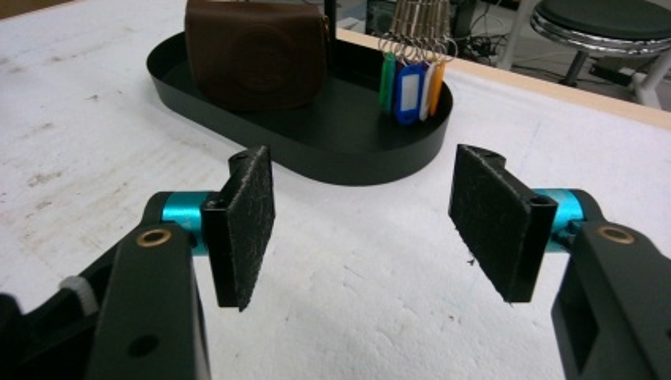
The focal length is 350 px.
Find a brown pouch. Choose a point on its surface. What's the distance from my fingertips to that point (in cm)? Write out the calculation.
Where the fingertips would meet: at (362, 209), depth ~ 11.2 cm
Brown pouch: at (255, 41), depth ~ 26.2 cm
Ahead = object depth - fingertip depth = 26.2 - 11.2 = 15.0 cm
Right of the fingertips ~ -7.0 cm
Down from the fingertips ~ -11.9 cm
Distance = sqrt(ahead**2 + right**2 + down**2) = sqrt(15.0**2 + (-7.0)**2 + (-11.9)**2) = 20.4 cm
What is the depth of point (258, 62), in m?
0.273
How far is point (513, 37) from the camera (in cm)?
155.6
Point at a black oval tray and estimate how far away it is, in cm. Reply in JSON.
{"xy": [341, 143], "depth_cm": 27.5}
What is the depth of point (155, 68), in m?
0.336
